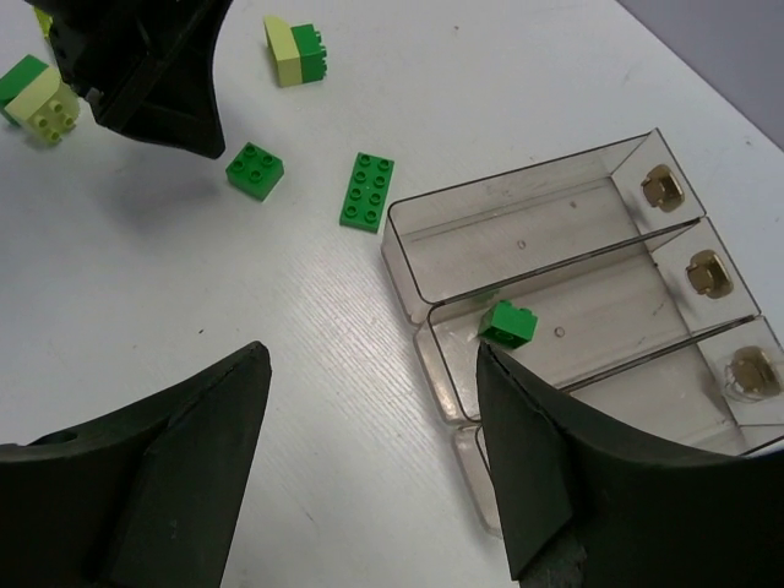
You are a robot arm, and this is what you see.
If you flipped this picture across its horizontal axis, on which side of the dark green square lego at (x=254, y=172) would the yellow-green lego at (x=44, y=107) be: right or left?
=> left
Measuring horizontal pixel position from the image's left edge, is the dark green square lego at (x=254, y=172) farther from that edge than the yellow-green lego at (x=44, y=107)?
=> yes
